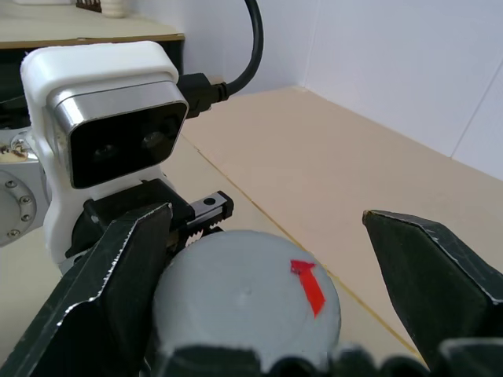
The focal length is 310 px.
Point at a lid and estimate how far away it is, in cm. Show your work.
Position in the image: (247, 302)
Opposite edges: (159, 284), (338, 314)
Size in the image = √((338 - 159)² + (314 - 284)²) = 181 px
Actual size ≈ 4.6 cm
Distance from the camera = focal length × actual size / size in the image = 310 × 4.6 / 181 = 7.9 cm
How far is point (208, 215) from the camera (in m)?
0.159
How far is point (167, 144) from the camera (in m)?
0.126
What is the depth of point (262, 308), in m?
0.075
